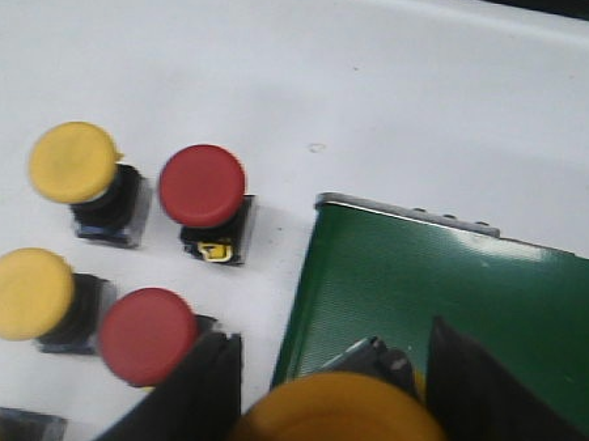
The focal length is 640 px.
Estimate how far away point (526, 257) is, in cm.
27.2
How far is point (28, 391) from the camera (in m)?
0.322
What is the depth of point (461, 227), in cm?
27.4
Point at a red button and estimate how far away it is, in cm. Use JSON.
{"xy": [200, 179], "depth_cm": 27.6}
